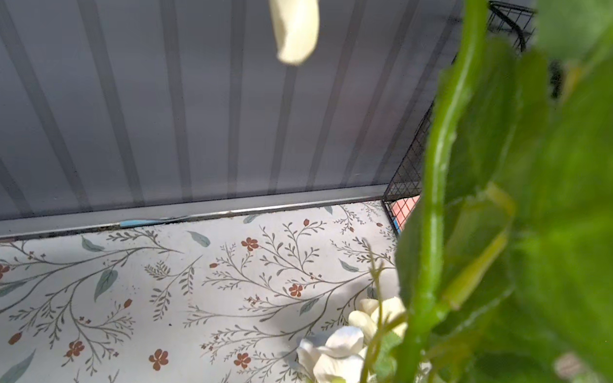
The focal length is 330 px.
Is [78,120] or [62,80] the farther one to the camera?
[78,120]

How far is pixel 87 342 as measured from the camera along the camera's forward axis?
11.21 inches

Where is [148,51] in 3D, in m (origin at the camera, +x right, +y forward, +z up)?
(-0.136, 0.300, 0.112)

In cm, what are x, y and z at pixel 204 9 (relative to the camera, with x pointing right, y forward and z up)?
(-8.4, 29.1, 13.9)

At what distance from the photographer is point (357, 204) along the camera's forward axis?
46.6 centimetres

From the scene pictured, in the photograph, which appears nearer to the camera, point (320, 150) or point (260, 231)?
point (260, 231)

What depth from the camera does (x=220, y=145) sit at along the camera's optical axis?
38.8 cm

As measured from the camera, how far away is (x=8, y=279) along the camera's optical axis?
0.309m

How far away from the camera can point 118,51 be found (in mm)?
294

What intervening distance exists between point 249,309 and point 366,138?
254mm

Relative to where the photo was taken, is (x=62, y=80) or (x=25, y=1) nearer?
(x=25, y=1)

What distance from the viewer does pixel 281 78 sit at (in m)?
0.353

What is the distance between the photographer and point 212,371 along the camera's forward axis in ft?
0.947

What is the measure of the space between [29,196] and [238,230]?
224 mm

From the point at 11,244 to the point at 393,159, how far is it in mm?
463

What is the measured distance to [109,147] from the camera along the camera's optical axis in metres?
0.350

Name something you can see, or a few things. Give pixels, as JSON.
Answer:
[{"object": "green stem", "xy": [437, 218]}]

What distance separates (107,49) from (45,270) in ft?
0.679
